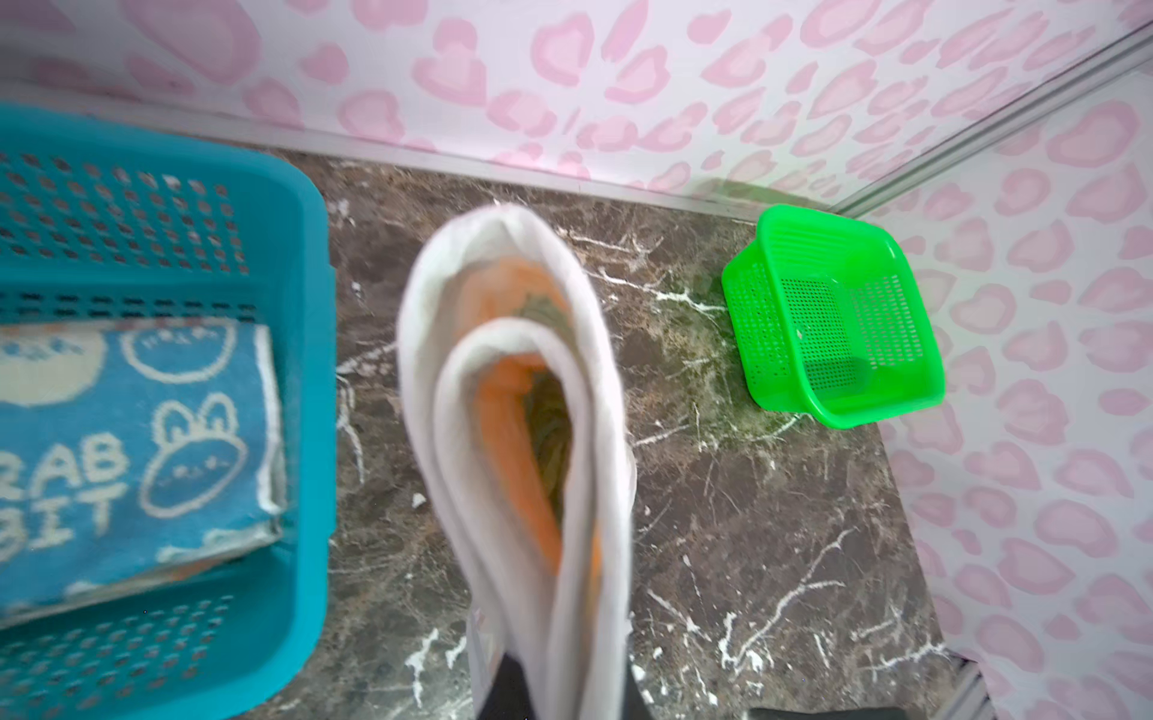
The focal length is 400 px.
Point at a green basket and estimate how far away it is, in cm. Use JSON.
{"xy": [826, 308], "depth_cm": 67.6}
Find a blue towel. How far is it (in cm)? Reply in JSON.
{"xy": [142, 476], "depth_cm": 21.9}
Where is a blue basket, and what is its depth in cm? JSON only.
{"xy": [150, 226], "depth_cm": 24.3}
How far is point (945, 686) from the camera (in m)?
0.586
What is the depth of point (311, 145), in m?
0.357
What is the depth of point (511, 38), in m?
0.333
